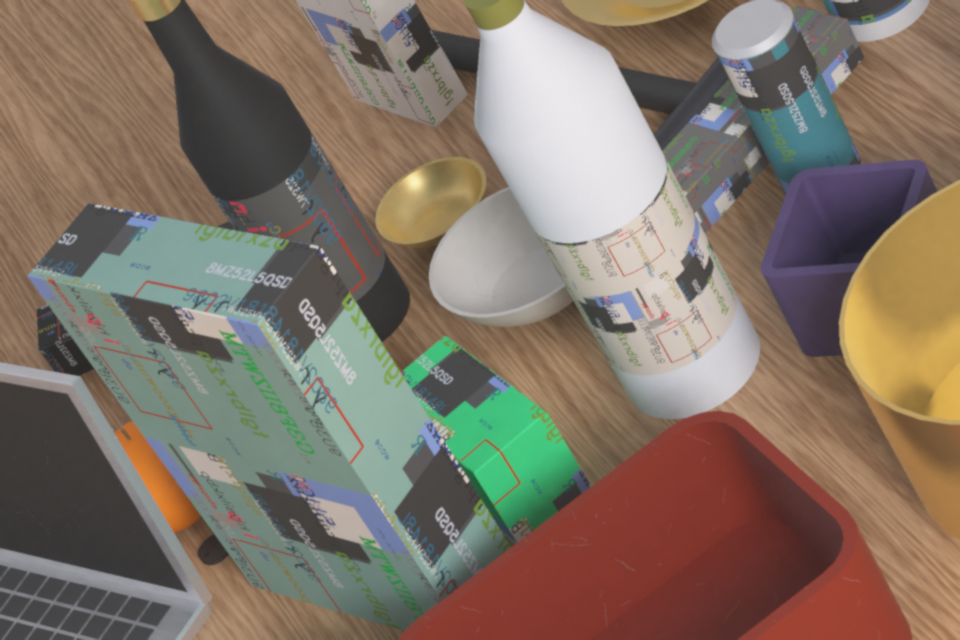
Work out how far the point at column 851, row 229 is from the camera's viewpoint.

190 centimeters

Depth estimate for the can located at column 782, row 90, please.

190 centimeters

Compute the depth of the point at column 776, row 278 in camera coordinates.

182 centimeters

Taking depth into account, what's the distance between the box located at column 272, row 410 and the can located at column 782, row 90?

40 centimeters

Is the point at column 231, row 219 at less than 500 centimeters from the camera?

yes

